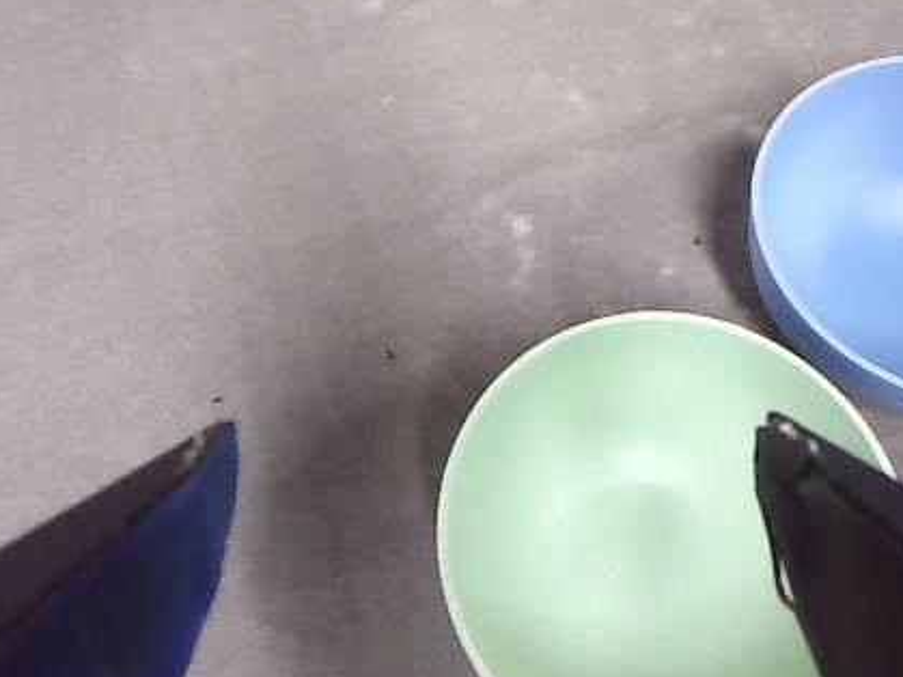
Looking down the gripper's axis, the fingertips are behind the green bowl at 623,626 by 17 cm.
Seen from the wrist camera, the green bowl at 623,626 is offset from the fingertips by 4 cm to the right.
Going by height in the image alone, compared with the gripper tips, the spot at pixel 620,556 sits lower.
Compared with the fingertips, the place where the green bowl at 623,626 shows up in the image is lower.
